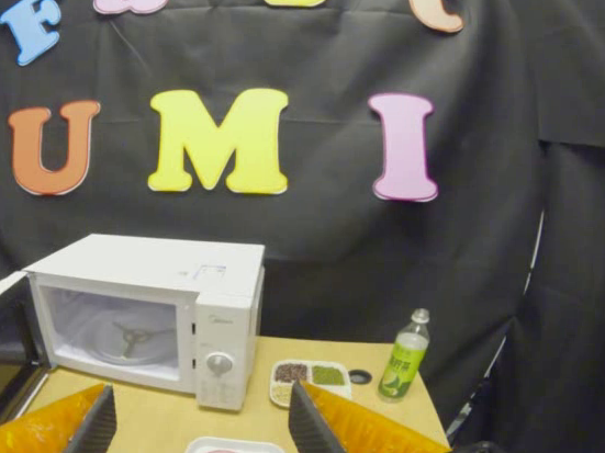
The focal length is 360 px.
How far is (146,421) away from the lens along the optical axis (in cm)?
45.8

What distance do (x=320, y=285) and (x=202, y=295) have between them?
19.48 inches

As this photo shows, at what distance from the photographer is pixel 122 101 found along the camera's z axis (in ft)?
2.529

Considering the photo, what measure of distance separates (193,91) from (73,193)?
1.464ft

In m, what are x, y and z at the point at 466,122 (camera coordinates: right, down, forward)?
(0.484, -0.331, 0.893)

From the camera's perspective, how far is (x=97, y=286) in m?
0.488

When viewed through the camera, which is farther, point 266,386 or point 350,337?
point 350,337

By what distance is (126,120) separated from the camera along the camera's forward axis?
2.565ft

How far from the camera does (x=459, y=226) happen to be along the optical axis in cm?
92.6

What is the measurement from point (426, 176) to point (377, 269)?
31.0 centimetres

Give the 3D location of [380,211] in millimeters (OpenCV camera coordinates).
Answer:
(206, -47, 911)

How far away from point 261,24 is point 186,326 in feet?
2.894

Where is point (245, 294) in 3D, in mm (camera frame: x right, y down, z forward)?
(-81, 112, 501)

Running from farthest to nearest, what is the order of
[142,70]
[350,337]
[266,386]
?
[350,337] > [142,70] > [266,386]

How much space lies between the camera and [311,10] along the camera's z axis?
0.839 meters

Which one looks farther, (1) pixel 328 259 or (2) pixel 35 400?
(1) pixel 328 259

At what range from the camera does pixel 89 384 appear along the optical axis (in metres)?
0.509

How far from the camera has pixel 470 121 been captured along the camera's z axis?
0.892m

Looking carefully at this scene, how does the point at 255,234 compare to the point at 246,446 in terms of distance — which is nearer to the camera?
the point at 246,446

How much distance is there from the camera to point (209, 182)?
87.0 cm

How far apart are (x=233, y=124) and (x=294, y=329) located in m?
0.644

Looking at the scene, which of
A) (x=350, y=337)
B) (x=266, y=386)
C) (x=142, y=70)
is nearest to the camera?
(x=266, y=386)

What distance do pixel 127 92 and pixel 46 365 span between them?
2.521ft
